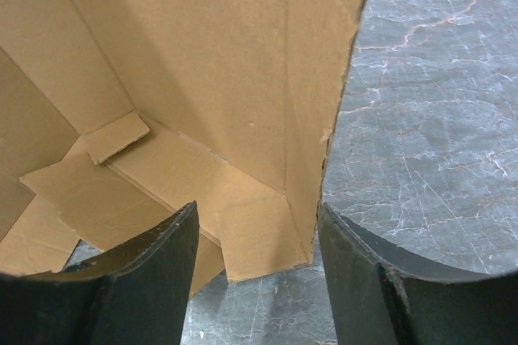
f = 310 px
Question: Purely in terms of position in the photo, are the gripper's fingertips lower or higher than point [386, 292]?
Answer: higher

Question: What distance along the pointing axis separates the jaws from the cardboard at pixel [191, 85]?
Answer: 9.7 centimetres

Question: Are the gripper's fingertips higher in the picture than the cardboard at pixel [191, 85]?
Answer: no

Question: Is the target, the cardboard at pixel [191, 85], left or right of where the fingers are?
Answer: left

